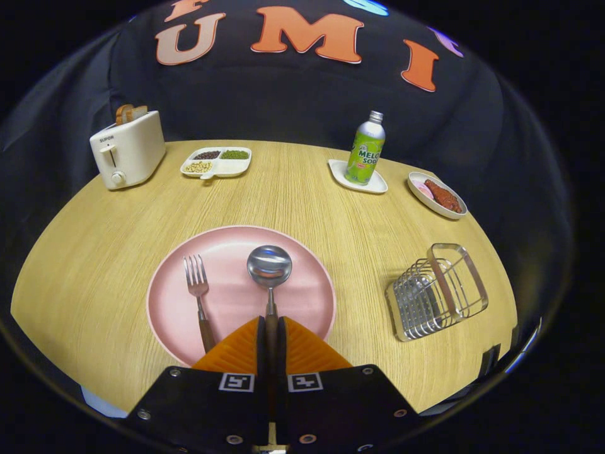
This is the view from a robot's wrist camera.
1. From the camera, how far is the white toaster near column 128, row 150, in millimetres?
Depth: 261 millimetres.
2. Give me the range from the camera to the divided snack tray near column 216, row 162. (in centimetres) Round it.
Depth: 40 centimetres.
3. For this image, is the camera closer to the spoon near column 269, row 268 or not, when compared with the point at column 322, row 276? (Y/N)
Y.
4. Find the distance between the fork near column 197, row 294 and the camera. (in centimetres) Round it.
The depth is 19 centimetres.
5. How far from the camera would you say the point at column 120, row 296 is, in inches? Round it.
Looks like 6 inches.
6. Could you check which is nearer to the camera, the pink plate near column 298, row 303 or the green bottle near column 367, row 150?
That's the pink plate.
